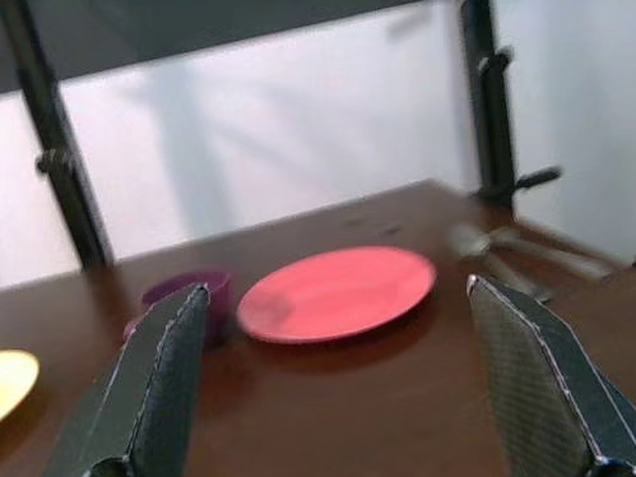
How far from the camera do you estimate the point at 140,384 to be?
7.5cm

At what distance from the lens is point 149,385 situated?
7.4cm

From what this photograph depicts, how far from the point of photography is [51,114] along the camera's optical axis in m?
0.863

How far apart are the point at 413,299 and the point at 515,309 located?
383mm

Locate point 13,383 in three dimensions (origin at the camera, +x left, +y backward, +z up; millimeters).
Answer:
(277, -462, -132)

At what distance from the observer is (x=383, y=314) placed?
45.8 cm

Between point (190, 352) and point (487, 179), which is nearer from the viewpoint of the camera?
point (190, 352)

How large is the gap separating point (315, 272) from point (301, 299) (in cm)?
6.3

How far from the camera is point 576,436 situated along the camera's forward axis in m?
0.070

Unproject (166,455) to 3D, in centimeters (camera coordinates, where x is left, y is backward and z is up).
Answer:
(2.3, -7.7, -3.3)

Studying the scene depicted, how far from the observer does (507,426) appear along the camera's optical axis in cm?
9.4

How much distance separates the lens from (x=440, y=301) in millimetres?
479

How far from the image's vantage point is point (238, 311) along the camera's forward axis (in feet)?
1.779

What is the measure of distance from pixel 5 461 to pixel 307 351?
0.796ft

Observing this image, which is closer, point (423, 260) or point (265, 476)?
point (265, 476)

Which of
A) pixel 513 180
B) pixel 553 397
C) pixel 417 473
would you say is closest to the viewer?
pixel 553 397

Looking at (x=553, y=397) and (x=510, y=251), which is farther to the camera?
(x=510, y=251)

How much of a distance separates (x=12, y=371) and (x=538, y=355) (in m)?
0.527

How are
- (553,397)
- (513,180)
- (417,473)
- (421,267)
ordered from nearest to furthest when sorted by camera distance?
1. (553,397)
2. (417,473)
3. (421,267)
4. (513,180)

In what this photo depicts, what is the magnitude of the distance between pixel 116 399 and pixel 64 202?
3.003ft

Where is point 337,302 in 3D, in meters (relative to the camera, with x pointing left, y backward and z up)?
(-0.019, -0.504, -0.062)

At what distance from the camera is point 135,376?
7.6cm

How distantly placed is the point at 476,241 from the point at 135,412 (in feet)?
1.758
